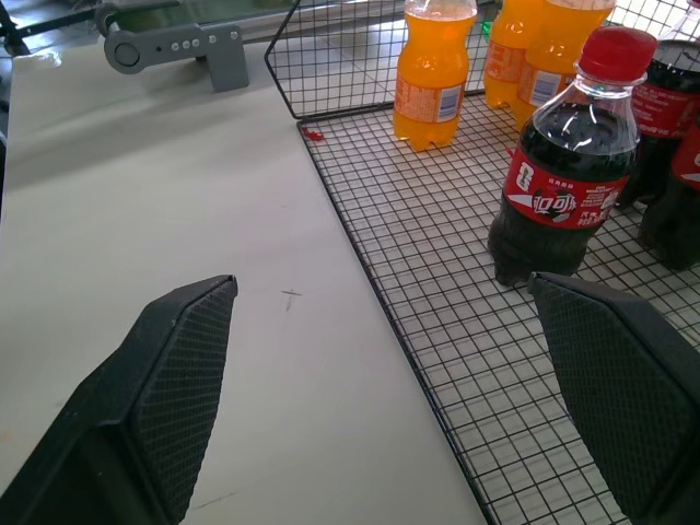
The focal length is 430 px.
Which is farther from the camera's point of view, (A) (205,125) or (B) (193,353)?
(A) (205,125)

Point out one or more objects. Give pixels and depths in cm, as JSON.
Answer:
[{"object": "cola bottle", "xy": [563, 186], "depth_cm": 23.5}]

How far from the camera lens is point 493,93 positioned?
0.445 m

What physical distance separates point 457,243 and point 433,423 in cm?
14.0

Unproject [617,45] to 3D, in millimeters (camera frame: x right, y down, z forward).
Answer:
(129, -101, 202)

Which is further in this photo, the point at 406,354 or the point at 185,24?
the point at 185,24

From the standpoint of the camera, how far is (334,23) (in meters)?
0.524

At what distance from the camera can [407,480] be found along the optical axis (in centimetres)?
21.1

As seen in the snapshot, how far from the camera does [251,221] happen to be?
0.345 meters

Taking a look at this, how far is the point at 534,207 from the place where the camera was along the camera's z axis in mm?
249

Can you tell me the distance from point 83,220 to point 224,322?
12.58 inches

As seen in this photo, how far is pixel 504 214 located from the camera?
269 mm

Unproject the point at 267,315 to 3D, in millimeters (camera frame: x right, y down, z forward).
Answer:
(-50, 36, 281)

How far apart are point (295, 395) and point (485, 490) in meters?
0.108

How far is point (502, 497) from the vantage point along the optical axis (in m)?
0.203

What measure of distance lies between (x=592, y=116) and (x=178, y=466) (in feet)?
0.784

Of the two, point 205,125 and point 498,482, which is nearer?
point 498,482

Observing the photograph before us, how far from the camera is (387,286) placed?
296 millimetres
